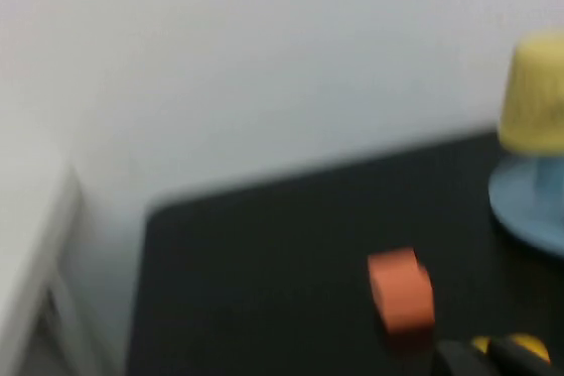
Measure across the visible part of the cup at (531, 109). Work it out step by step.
Real size ≈ 9.5 cm
Edges: (531, 35), (531, 154)
Size in pixels = 154 − 35 = 119 px
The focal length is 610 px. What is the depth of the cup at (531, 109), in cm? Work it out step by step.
Depth = focal length × real size / size in pixels = 610 × 9.5 / 119 = 48.7 cm
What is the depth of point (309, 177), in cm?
69.1
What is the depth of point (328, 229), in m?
0.594
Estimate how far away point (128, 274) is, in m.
0.816
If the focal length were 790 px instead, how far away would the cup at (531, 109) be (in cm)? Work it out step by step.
Depth = focal length × real size / size in pixels = 790 × 9.5 / 119 = 63.1 cm
